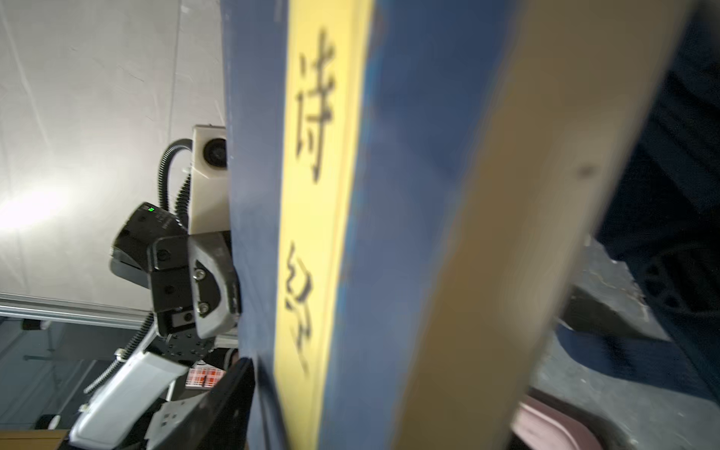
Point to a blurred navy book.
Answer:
[404,240]

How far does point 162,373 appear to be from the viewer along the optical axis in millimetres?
294

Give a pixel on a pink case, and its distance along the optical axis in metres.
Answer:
(546, 428), 0.065 metres

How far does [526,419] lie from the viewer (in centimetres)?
7.0

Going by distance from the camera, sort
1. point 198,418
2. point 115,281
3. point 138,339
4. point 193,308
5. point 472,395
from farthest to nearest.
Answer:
point 115,281
point 138,339
point 193,308
point 198,418
point 472,395

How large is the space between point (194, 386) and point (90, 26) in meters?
0.544

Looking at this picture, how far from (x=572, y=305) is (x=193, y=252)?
0.936ft

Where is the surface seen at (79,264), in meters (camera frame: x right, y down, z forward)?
(-0.606, 0.079, 0.510)

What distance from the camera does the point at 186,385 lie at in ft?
1.159

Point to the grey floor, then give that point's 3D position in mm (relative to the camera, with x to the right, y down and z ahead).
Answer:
(606, 393), at (163, 104, 181)

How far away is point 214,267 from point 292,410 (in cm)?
10.7

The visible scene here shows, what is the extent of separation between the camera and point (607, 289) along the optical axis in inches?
7.57

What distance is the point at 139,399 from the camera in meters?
0.306

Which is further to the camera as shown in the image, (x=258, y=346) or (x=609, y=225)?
(x=609, y=225)

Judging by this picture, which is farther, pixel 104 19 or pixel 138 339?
pixel 104 19

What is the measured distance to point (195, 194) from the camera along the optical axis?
0.588 ft

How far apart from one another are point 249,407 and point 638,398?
0.743 ft

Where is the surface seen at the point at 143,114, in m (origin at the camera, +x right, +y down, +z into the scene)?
(-0.391, -0.187, 0.433)

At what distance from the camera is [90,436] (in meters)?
0.306

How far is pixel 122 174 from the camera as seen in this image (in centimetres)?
46.1

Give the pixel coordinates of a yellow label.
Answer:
(317, 202)
